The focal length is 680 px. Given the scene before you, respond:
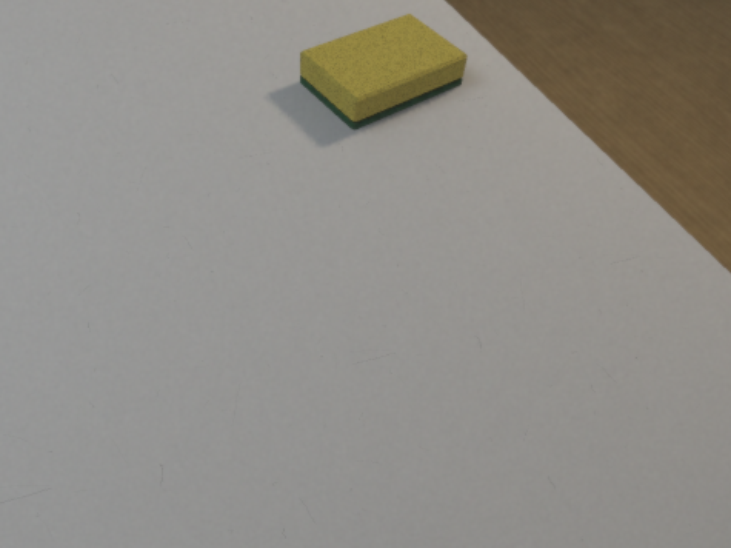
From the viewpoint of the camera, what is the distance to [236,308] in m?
0.352

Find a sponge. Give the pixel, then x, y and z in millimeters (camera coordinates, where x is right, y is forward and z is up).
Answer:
(380, 70), at (10, 454, 137)

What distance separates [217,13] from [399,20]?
14.7 cm

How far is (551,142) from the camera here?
46.0cm

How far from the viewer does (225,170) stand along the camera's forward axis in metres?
0.417

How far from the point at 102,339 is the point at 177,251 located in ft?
0.213

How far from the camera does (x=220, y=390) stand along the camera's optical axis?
0.321 m

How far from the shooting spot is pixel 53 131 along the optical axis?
42.7 centimetres

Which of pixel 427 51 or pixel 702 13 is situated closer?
pixel 427 51

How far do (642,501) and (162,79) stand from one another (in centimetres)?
39.3

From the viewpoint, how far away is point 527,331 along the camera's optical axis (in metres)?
0.357

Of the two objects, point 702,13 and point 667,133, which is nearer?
point 667,133

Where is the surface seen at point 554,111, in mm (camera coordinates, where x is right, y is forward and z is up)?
(135, 483, 116)

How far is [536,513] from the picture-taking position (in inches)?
11.64

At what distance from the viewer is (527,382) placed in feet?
1.107

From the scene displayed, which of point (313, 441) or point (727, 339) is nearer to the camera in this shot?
point (313, 441)

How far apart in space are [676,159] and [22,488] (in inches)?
59.48

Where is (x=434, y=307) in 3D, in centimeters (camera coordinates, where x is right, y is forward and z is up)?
(3.7, 36.3, -1.8)
